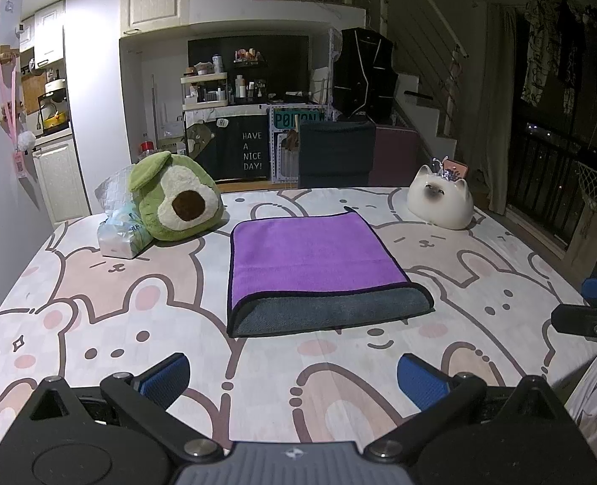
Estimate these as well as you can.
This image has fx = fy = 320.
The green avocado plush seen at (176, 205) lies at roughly 57.6 cm from the camera.
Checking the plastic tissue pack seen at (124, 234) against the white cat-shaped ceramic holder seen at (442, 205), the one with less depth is the plastic tissue pack.
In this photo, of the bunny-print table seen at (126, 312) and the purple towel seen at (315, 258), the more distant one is the purple towel.
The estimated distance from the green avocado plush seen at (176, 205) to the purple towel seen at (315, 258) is 28.4 cm.
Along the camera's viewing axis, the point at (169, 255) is 56.0 cm out.
